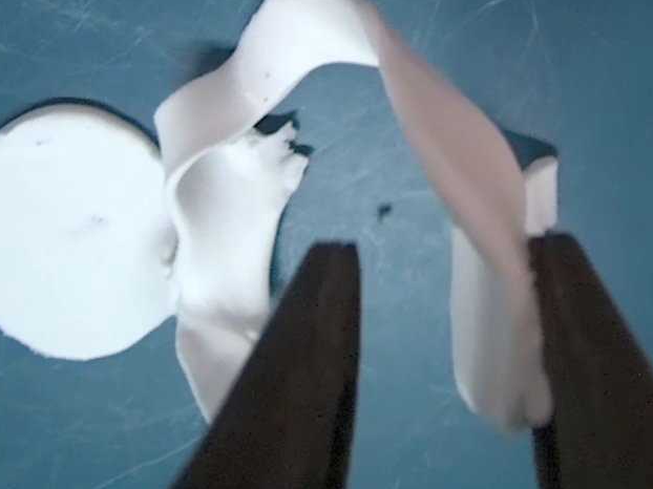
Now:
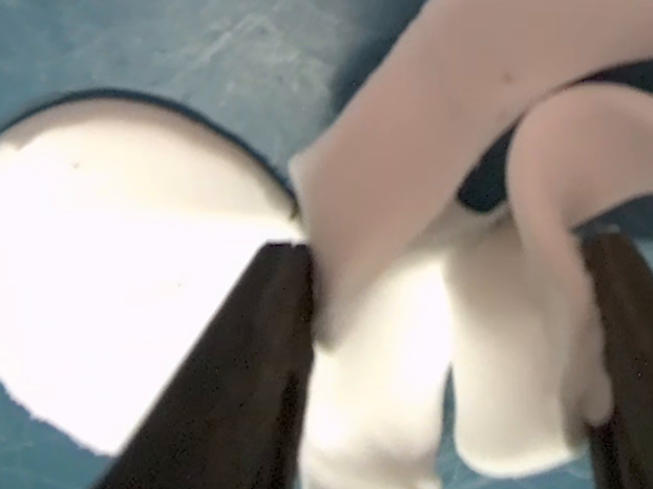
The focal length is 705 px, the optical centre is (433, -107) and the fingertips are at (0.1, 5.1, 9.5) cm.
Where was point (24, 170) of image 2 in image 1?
[8, 149]
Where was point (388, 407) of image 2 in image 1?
[226, 276]
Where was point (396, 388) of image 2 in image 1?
[229, 262]
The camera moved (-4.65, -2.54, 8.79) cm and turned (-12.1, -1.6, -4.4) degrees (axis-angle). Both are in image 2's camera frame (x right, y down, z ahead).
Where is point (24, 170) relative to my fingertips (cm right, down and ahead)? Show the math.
Same point in image 1: (8, 149)
Lens distortion: small
With the camera's turn undone = (8, 149) rotated by (12.1, 1.6, 4.4) degrees = (42, -42)
Parallax in y = -42 - 170 = -212 px
Pixels from centre = -42 - (-107) = 65 px
Depth = (focal length × move down - pixels from centre × move ahead) / parallax = (705 × (-2.54) - 65 × 8.79) / (-212) = (-1790.7 - 571.35) / (-212) = -2362.05 / (-212) = 11.1 cm
Right of the camera ≈ -6.5 cm
Down from the camera ≈ 4.1 cm
From the fingertips = (right, down, depth) - fingertips = (-6.5, 4.1, 11.1) - (0.1, 5.1, 9.5) = (-6.6, -1.0, 1.6) cm
Would the fingertips close on that exact spot? no
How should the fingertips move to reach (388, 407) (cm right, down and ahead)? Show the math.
Same point in image 1: (226, 276)
Lens distortion: small
With the camera's turn undone = (226, 276) rotated by (12.1, 1.6, 4.4) degrees = (242, 84)
Parallax in y = 84 - 407 = -323 px
Pixels from centre = 84 - (-107) = 191 px
Depth = (focal length × move down - pixels from centre × move ahead) / parallax = (705 × (-2.54) - 191 × 8.79) / (-323) = (-1790.7 - 1678.89) / (-323) = -3469.59 / (-323) = 10.7 cm
Right of the camera ≈ -0.7 cm
Down from the camera ≈ 7.3 cm
From the fingertips = (right, down, depth) - fingertips = (-0.7, 7.3, 10.7) - (0.1, 5.1, 9.5) = (-0.8, 2.2, 1.2) cm
Would the fingertips close on that exact spot? no
